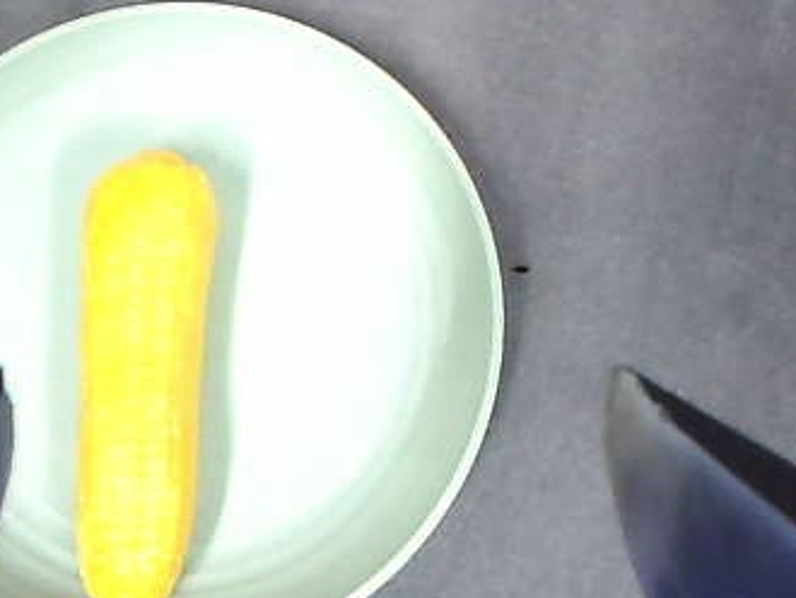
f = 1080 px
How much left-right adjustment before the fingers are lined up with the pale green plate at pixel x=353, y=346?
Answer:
1.4 centimeters to the right
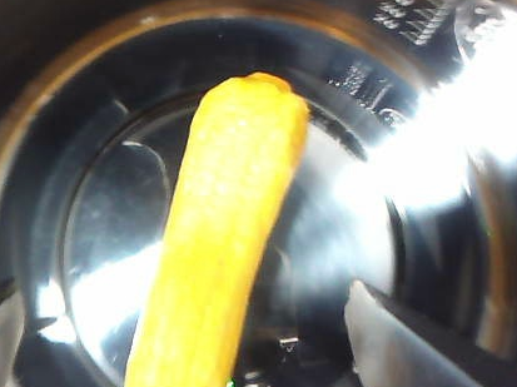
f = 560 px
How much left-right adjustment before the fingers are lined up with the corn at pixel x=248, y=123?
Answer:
2.0 centimeters to the right
